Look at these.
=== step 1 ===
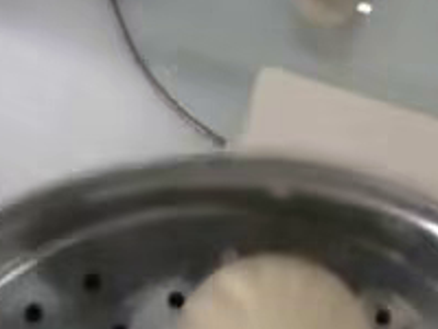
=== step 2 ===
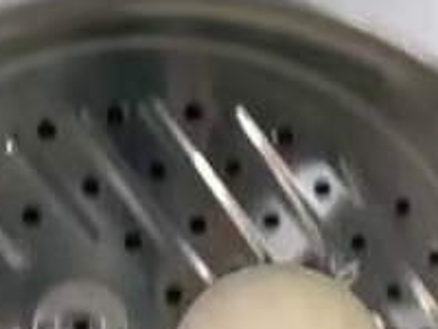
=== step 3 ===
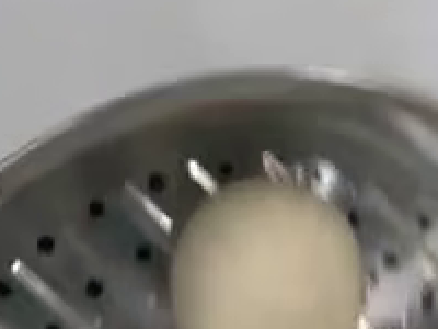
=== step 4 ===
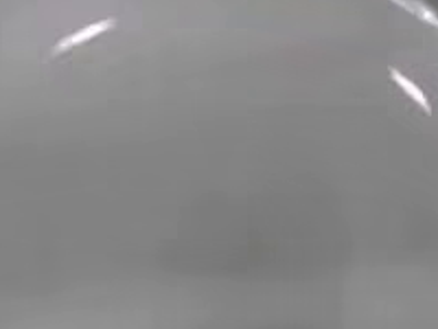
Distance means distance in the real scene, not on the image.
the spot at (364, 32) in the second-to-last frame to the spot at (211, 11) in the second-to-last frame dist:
3.8 inches
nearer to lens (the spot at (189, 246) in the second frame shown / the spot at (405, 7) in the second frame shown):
the spot at (189, 246) in the second frame shown
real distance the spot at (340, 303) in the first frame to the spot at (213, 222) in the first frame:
2.2 inches
